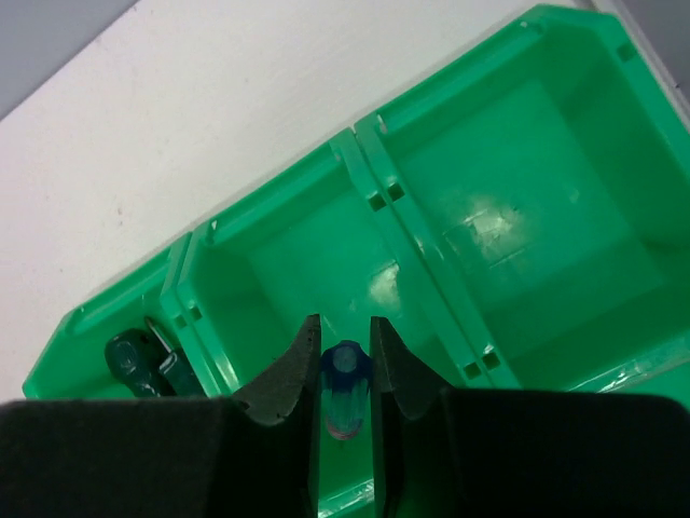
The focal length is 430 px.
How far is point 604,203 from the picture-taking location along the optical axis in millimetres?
246

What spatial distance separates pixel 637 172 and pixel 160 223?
0.299m

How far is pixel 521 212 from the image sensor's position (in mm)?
258

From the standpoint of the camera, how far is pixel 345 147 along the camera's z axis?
0.751 ft

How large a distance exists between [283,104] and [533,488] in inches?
11.38

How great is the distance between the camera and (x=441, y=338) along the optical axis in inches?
7.67

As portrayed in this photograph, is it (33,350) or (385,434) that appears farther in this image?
(33,350)

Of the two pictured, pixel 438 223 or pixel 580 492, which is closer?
pixel 580 492

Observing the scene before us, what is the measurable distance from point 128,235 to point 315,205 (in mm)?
149

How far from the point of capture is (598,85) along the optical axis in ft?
0.656

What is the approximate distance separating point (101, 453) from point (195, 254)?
8.80 inches

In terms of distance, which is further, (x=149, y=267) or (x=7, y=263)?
(x=7, y=263)

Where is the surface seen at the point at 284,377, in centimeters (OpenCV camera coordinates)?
(-1.4, 2.5, 9.2)

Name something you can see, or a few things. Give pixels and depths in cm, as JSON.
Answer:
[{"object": "tray", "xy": [518, 173], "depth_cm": 25.8}]

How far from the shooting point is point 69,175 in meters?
0.320

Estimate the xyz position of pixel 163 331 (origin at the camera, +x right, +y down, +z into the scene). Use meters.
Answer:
(-0.135, 0.051, 0.305)

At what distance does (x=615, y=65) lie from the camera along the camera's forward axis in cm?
18.1

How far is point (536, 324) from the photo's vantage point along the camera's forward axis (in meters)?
0.258
